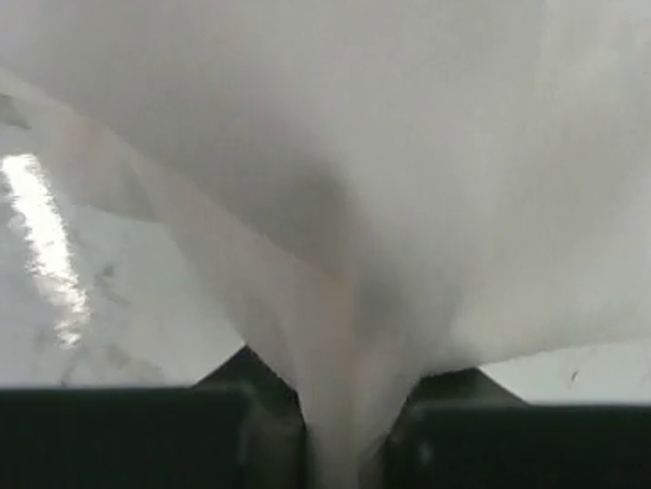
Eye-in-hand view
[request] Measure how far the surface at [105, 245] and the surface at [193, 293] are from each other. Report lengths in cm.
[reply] 2.6 cm
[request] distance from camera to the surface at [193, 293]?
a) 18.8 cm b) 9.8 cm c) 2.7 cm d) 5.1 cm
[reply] a
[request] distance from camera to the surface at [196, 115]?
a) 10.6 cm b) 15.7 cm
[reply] b
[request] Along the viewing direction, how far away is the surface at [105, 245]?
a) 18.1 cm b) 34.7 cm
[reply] a
